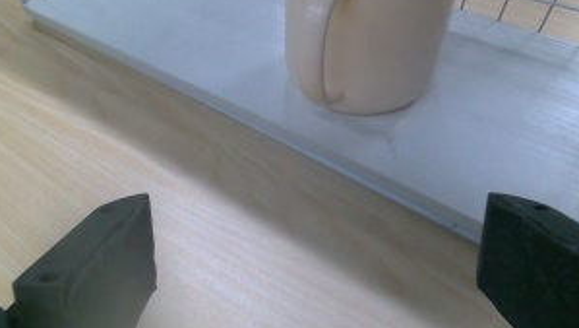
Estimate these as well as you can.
Can you tell me which is farther away, the cream mug or point [4, 167]?
Answer:
point [4, 167]
So how far is point [403, 268] from point [130, 270]?
Answer:
about 0.138 meters
